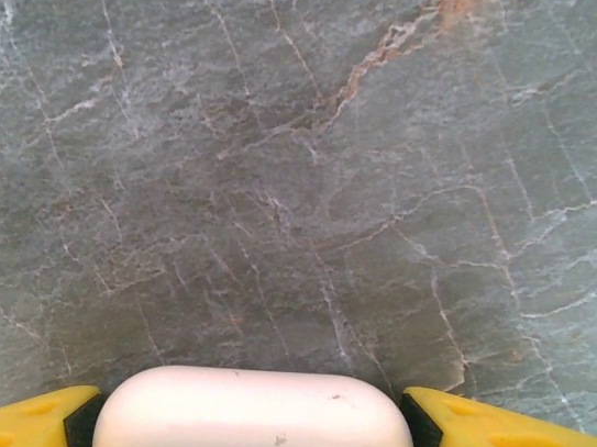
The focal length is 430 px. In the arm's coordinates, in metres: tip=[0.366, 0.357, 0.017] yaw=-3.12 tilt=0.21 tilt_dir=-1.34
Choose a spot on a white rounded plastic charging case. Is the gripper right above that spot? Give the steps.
White rounded plastic charging case: pixel (192, 438)
Spot straight below the gripper: (251, 407)
Error right in the image ≈ -0.010 m
Error up in the image ≈ 0.004 m
Image right, in the arm's axes = (cos(yaw), sin(yaw)) = (cos(-3.12), sin(-3.12)) = (-1.000, -0.022)
Image up, in the arm's axes = (-sin(yaw), cos(yaw)) = (0.022, -1.000)
Move = error right · image right + error up · image up = -0.010 · (-1.000, -0.022) + 0.004 · (0.022, -1.000) = (0.010, -0.004) m
Target = tip + move = (0.366, 0.357) + (0.010, -0.004) = (0.376, 0.353) m
Length of the move = √(0.010² + (-0.004)²) = 0.011 m
Lined up (within 0.02 m)? 0.011 < 0.02, so yes
